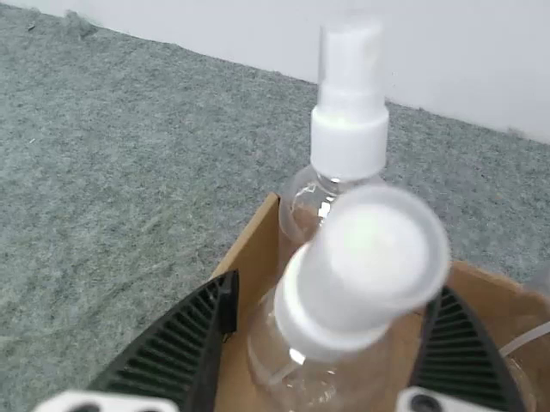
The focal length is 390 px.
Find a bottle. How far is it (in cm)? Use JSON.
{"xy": [350, 112], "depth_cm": 10.8}
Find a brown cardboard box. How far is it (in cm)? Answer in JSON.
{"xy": [491, 293], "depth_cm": 17.5}
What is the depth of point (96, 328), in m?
0.200
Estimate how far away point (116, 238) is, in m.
0.235
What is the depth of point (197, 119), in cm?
30.8
